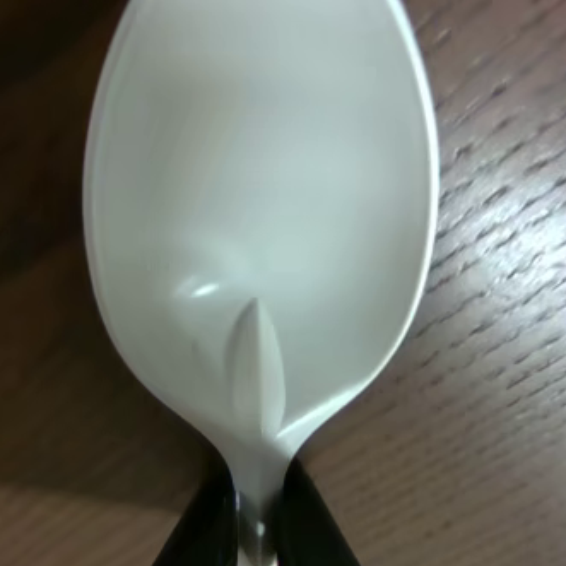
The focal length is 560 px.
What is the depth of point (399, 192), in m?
0.068
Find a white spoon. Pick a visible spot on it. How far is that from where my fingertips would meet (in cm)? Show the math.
Where the fingertips would meet: at (243, 501), depth ≈ 9.5 cm
White spoon: at (260, 219), depth ≈ 7.0 cm
Ahead = object depth − fingertip depth = 7.0 − 9.5 = -2.5 cm
Right of the fingertips ≈ 0.2 cm
Down from the fingertips ≈ -4.4 cm
Distance = √(ahead² + right² + down²) = √((-2.5)² + 0.2² + (-4.4)²) = 5.1 cm
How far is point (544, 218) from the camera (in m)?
0.070
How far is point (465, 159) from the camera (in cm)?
6.6
